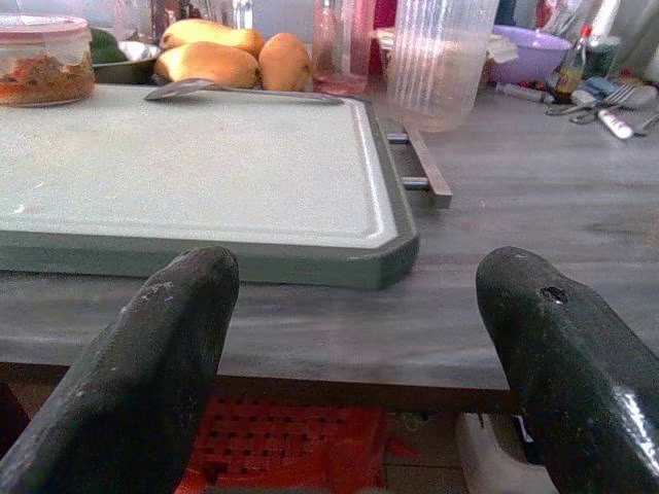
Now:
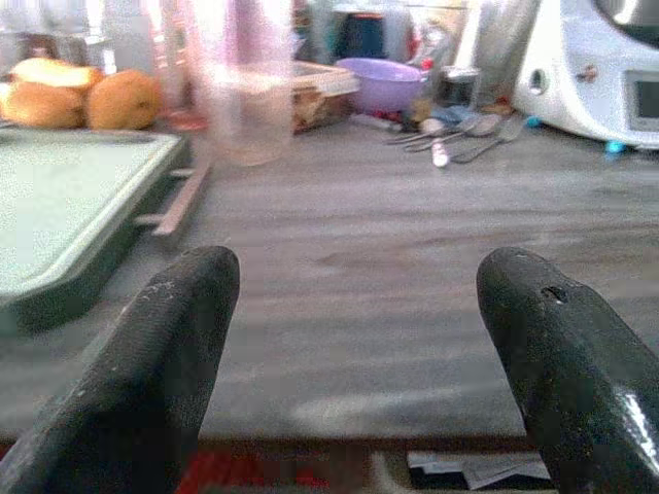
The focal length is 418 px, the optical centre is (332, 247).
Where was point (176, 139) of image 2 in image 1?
[360, 103]
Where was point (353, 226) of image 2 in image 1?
[590, 196]
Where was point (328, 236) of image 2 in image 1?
[575, 204]
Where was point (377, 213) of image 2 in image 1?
[602, 183]
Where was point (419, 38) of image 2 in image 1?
[554, 4]
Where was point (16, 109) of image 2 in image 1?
[197, 69]
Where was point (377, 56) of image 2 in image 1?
[505, 23]
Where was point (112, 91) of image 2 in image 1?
[283, 53]
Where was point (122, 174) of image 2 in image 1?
[347, 136]
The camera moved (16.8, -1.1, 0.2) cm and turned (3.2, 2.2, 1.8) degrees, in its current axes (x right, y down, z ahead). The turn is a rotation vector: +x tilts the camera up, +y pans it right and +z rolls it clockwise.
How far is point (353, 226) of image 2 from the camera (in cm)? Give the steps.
Same point in image 1: (590, 196)
Lens distortion: small
Without the rotation = (590, 196) rotated by (-3.2, -2.2, -1.8) degrees = (566, 213)
Parallax in x = 566 - 353 = 213 px
Pixels from centre = 566 - 332 = 234 px
Depth = (focal length · move right - pixels from centre · move ahead) / parallax = (418 · 16.8 - 234 · 0.2) / 213 = (7022.4 - 46.8) / 213 = 6975.6 / 213 = 32.7 cm
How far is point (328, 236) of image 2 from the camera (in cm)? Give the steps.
Same point in image 1: (575, 204)
Lens distortion: small
Without the rotation = (575, 204) rotated by (-3.2, -2.2, -1.8) degrees = (552, 221)
Parallax in x = 552 - 328 = 224 px
Pixels from centre = 552 - 332 = 220 px
Depth = (focal length · move right - pixels from centre · move ahead) / parallax = (418 · 16.8 - 220 · 0.2) / 224 = (7022.4 - 44) / 224 = 6978.4 / 224 = 31.2 cm
